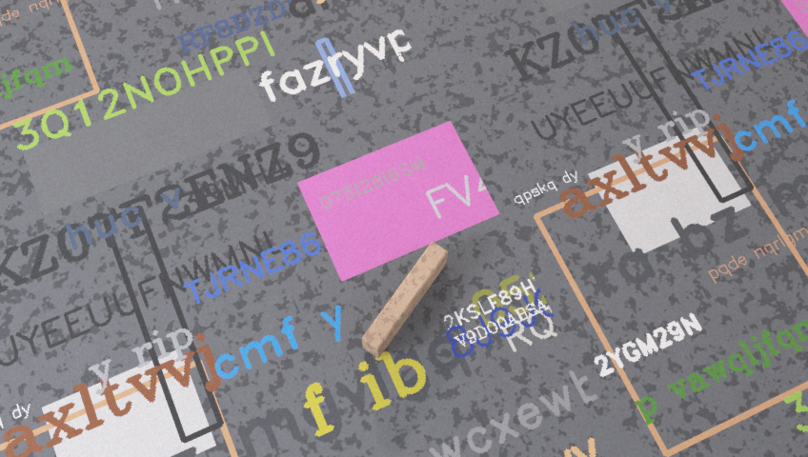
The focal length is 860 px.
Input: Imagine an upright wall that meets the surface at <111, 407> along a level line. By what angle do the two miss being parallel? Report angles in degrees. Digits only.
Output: 90
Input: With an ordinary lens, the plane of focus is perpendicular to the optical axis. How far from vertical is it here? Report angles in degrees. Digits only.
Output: 69
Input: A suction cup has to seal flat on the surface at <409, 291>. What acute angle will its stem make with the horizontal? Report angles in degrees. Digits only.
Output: 89
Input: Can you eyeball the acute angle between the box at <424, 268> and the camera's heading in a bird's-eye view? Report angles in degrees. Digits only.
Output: 34
